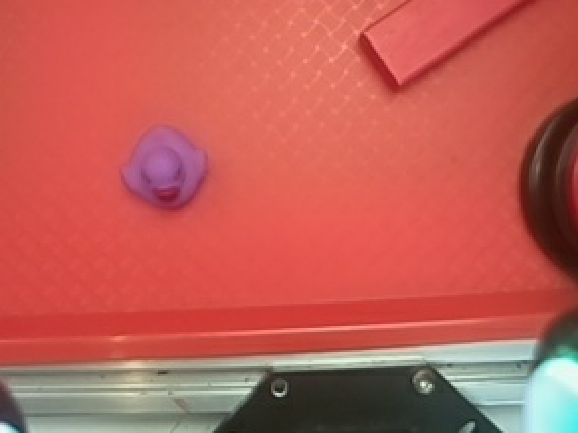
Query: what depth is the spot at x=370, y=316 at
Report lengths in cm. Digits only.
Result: 28.9
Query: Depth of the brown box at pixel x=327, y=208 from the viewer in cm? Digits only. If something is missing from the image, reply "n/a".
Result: n/a
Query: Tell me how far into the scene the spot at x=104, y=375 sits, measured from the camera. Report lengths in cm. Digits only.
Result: 30.0
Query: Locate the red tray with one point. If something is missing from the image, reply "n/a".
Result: x=81, y=288
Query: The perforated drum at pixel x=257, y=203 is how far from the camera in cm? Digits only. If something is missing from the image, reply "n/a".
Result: n/a
